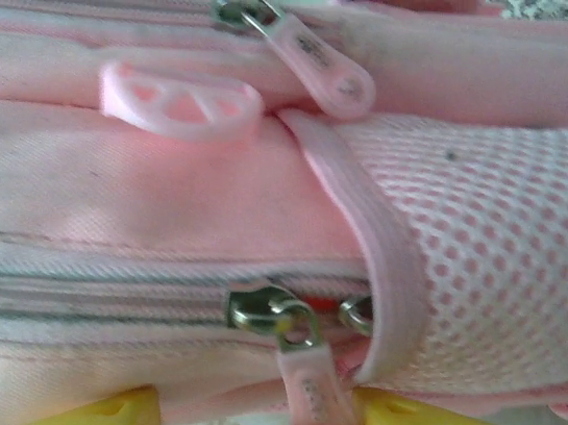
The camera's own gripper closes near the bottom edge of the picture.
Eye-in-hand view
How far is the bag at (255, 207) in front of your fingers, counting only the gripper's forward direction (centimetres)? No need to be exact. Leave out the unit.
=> 1
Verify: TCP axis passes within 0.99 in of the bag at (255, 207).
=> No
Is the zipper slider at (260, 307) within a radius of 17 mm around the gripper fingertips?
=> No
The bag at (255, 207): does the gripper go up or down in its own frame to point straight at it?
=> up
